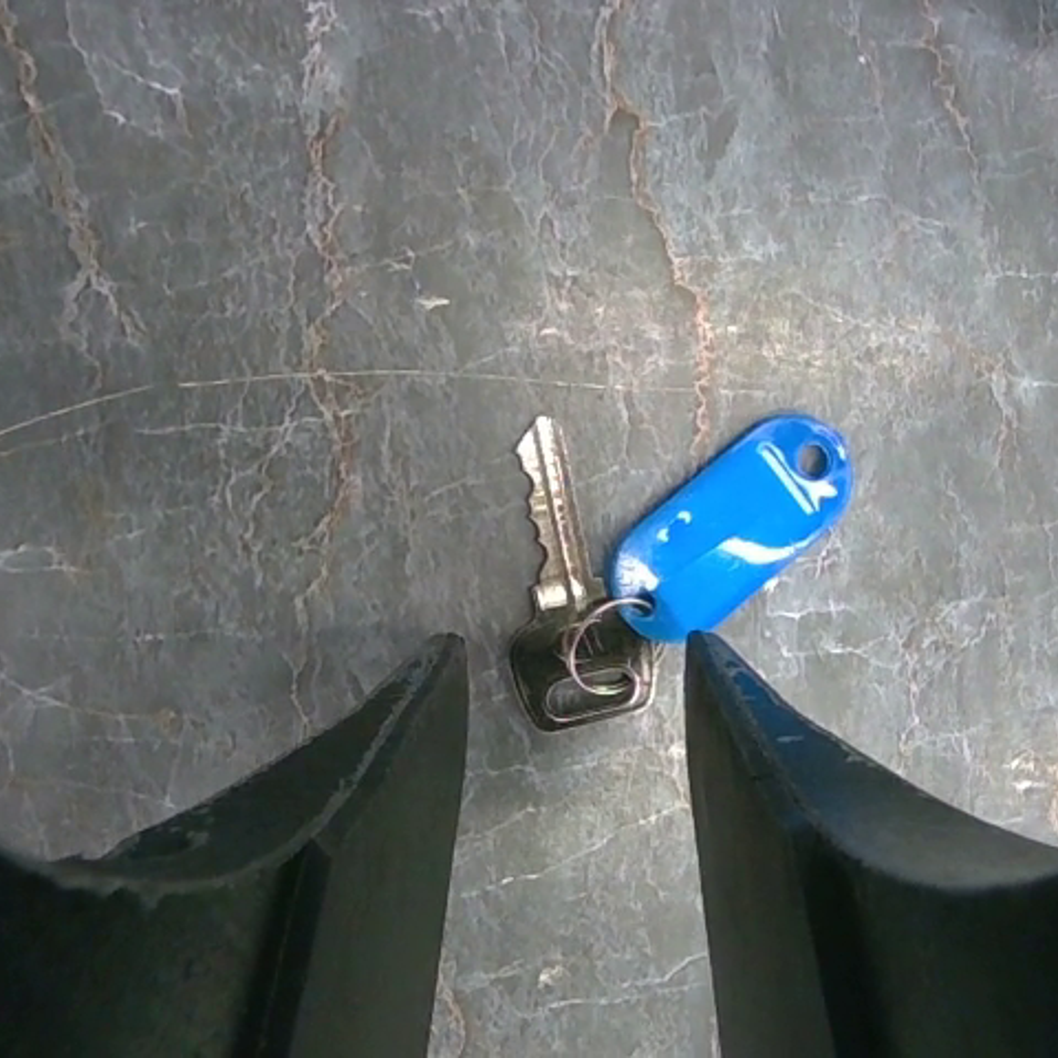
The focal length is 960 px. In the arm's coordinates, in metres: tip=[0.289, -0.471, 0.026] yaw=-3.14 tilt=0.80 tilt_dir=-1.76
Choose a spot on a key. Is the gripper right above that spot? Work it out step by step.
Key: pixel (554, 532)
Going straight down, the gripper lands at: (556, 634)
Offset right in the image ≈ 0.000 m
Offset up in the image ≈ 0.017 m
Image right, in the arm's axes = (cos(yaw), sin(yaw)) = (cos(-3.14), sin(-3.14)) = (-1.000, -0.002)
Image up, in the arm's axes = (-sin(yaw), cos(yaw)) = (0.002, -1.000)
Move = offset right · image right + offset up · image up = 0.000 · (-1.000, -0.002) + 0.017 · (0.002, -1.000) = (0.000, -0.017) m
New position = tip + move = (0.289, -0.471) + (0.000, -0.017) = (0.289, -0.488) m
Distance to move = √(0.000² + (-0.017)²) = 0.017 m
Lined up (within 0.02 m)? 0.017 < 0.02, so yes
